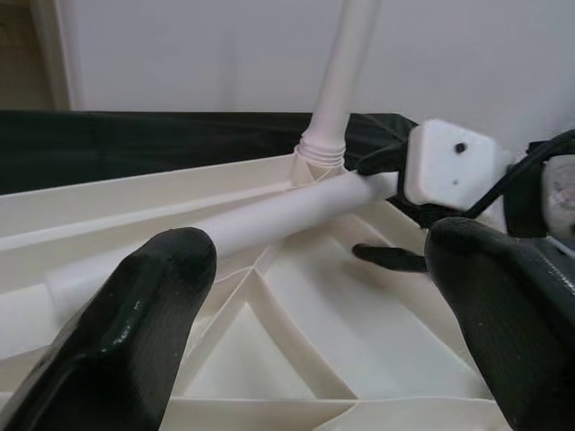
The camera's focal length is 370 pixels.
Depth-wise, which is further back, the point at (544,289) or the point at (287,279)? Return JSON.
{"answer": "point at (287,279)"}

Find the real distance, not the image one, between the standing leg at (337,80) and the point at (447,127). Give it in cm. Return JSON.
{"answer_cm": 14.3}

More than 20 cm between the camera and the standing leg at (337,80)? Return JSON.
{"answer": true}

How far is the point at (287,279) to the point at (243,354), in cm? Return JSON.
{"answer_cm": 7.9}

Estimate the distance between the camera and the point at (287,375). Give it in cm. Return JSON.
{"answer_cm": 23.7}

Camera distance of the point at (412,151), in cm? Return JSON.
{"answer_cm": 20.9}

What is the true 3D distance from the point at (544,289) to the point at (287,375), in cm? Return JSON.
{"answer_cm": 20.1}

